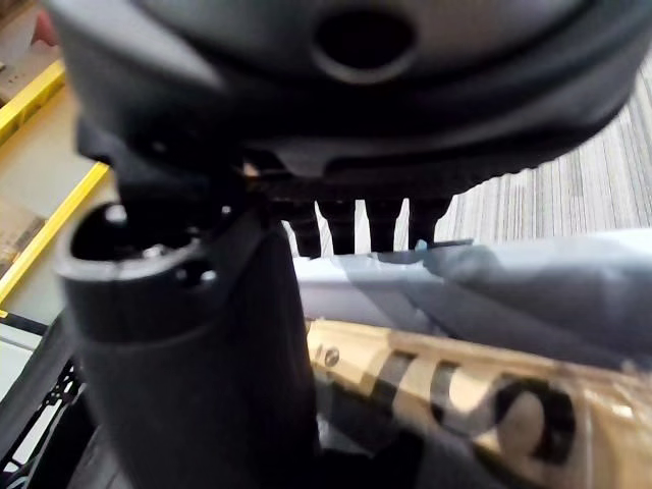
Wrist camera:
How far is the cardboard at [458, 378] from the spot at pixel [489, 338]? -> It comes to 18 mm.
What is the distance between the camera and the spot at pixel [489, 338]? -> 98 mm.
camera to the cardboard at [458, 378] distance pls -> That's 90 mm.
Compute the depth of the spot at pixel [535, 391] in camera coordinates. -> Roughly 82 mm.
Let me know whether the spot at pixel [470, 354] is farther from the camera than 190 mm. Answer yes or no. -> no
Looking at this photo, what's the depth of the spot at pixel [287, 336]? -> Roughly 70 mm.
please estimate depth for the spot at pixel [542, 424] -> Approximately 78 mm.
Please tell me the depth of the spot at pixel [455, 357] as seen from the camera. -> I'd estimate 92 mm.
